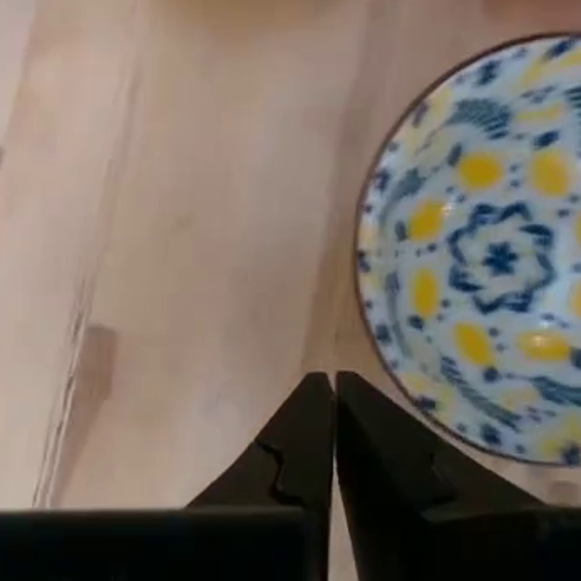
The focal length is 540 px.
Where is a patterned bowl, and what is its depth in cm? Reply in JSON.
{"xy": [570, 235], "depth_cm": 19.4}
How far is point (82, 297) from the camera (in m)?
0.206
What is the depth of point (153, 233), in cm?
20.5
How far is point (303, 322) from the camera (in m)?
0.207
